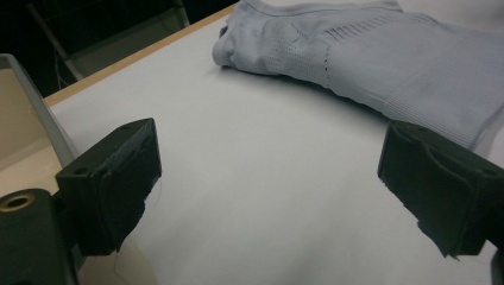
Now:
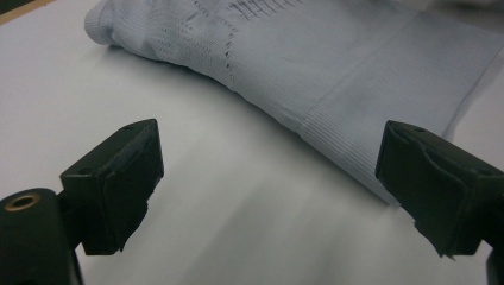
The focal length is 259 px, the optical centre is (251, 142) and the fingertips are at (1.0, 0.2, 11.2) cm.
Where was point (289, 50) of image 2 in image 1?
[370, 57]
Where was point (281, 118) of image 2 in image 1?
[367, 100]
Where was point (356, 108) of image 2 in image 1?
[424, 92]
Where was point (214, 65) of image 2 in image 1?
[314, 70]
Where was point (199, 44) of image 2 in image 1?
[303, 57]
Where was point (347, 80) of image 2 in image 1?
[416, 75]
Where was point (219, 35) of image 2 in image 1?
[319, 49]
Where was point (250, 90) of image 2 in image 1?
[343, 83]
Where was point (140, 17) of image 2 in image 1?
[252, 44]
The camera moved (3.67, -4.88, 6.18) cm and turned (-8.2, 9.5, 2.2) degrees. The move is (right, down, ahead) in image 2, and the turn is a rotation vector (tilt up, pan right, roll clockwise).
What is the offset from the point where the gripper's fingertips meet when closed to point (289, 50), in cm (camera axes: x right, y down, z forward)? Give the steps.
Match in image 1: (370, 57)
Lens distortion: small
Corrected for the turn = (370, 57) rotated by (8.2, -9.5, -2.2) degrees = (323, 16)
Disparity in x = 323 - 289 = 34 px
Pixels from centre = 323 - 251 = 72 px
Depth = (focal length * move right - pixels from centre * move ahead) / disparity = (259 * 3.67 - 72 * 6.18) / 34 = (950.53 - 444.96) / 34 = 505.57 / 34 = 14.9 cm
Right of the camera = (x - centre x) * depth / focal length = (289 - 251) * 14.9 / 259 = 2.2 cm
Down from the camera = (y - centre y) * depth / focal length = (50 - 142) * 14.9 / 259 = -5.3 cm
From the fingertips = (right, down, depth) - fingertips = (2.2, -5.3, 14.9) - (1.0, 0.2, 11.2) = (1.2, -5.5, 3.7) cm
Would closing now pinch that exact spot? no
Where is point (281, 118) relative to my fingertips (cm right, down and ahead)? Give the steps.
Match in image 1: (367, 100)
Lens distortion: small
Corrected for the turn = (367, 100) rotated by (8.2, -9.5, -2.2) degrees = (319, 61)
Disparity in y = 61 - 118 = -57 px
Pixels from centre = 61 - 142 = -81 px
Depth = (focal length * move down - pixels from centre * move ahead) / disparity = (259 * (-4.88) - (-81) * 6.18) / (-57) = (-1263.92 - (-500.58)) / (-57) = -763.34 / (-57) = 13.4 cm
Right of the camera = (x - centre x) * depth / focal length = (281 - 251) * 13.4 / 259 = 1.6 cm
Down from the camera = (y - centre y) * depth / focal length = (118 - 142) * 13.4 / 259 = -1.2 cm
From the fingertips = (right, down, depth) - fingertips = (1.6, -1.2, 13.4) - (1.0, 0.2, 11.2) = (0.6, -1.4, 2.2) cm
Would closing now pinch that exact spot? no
